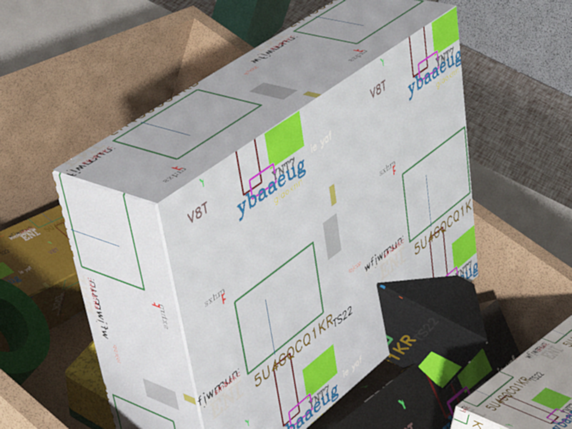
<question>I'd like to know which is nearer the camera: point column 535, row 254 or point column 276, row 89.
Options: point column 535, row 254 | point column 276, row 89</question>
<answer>point column 276, row 89</answer>
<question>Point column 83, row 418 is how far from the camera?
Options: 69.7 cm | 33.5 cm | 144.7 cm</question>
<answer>69.7 cm</answer>
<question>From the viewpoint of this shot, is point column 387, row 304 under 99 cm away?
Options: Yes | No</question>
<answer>Yes</answer>
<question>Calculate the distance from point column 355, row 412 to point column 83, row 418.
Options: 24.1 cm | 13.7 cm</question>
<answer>13.7 cm</answer>
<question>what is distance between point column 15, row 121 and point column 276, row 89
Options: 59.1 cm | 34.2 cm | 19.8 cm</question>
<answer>19.8 cm</answer>
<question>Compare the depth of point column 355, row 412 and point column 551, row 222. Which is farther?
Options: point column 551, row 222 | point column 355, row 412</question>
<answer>point column 551, row 222</answer>
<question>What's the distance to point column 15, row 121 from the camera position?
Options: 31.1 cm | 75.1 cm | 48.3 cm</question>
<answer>75.1 cm</answer>
